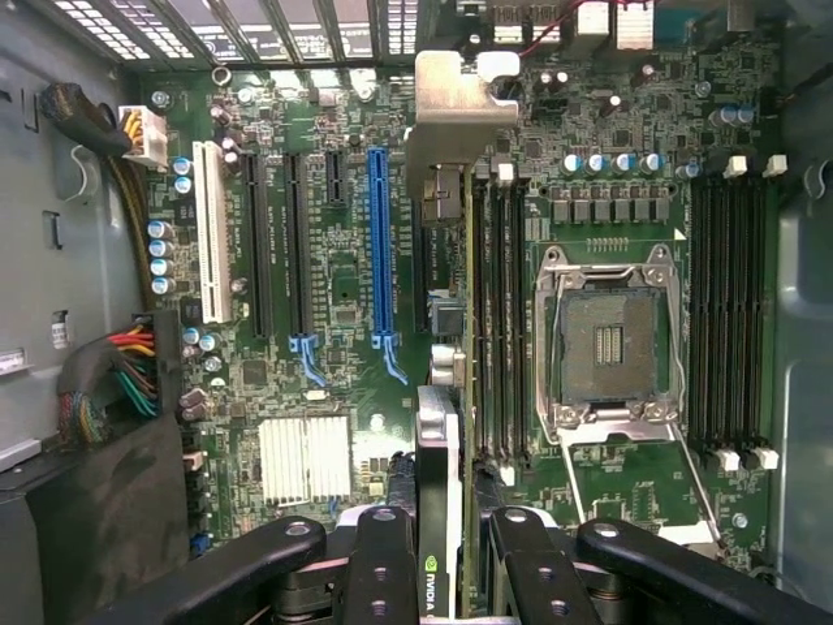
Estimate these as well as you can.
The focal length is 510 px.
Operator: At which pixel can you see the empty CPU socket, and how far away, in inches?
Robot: (613, 345), 10.6 inches
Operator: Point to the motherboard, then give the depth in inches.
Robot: (324, 392), 10.4 inches
